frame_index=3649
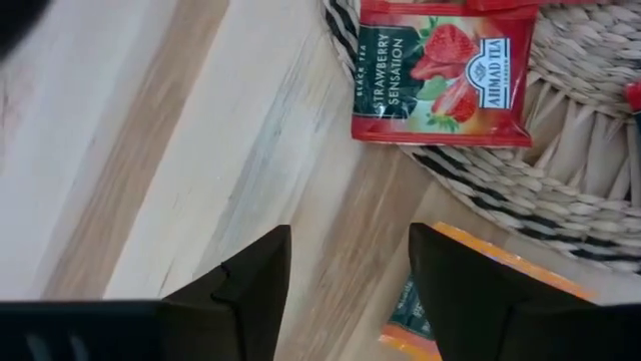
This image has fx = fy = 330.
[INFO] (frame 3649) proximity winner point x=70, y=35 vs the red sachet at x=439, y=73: the red sachet at x=439, y=73
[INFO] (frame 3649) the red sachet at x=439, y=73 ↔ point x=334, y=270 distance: 102 mm
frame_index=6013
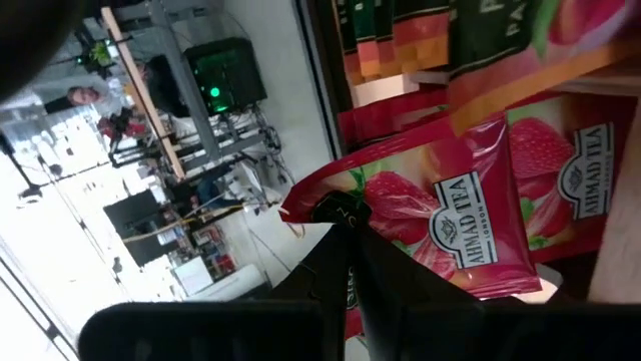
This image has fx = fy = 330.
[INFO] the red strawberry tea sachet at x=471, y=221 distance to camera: 95 mm
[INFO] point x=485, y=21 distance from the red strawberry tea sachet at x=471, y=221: 54 mm
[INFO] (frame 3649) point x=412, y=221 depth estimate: 154 mm
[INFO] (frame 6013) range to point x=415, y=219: 96 mm
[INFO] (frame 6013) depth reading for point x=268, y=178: 3053 mm
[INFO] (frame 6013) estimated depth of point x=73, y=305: 3030 mm
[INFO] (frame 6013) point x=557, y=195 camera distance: 103 mm
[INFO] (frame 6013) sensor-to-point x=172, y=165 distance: 2458 mm
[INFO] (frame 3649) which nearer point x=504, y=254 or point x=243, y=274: point x=243, y=274
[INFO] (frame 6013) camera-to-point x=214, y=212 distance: 3287 mm
